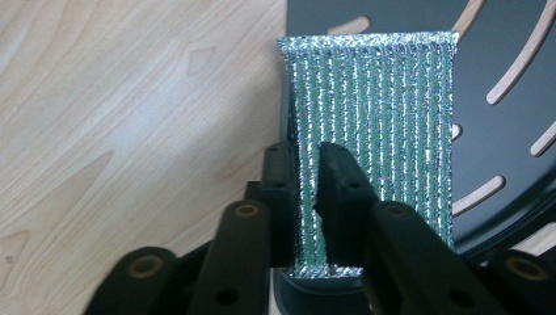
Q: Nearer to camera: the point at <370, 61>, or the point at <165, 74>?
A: point at <370, 61>
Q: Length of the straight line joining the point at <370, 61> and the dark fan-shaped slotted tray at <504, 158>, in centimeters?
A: 10.5
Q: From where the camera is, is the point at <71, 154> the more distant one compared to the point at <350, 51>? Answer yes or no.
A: yes
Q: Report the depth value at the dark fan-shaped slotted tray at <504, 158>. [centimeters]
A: 16.5
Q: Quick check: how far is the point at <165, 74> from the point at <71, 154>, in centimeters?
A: 7.4
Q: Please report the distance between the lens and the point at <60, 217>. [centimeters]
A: 17.1
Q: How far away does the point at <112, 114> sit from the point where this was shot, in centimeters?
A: 16.5
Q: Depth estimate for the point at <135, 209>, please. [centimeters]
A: 17.0
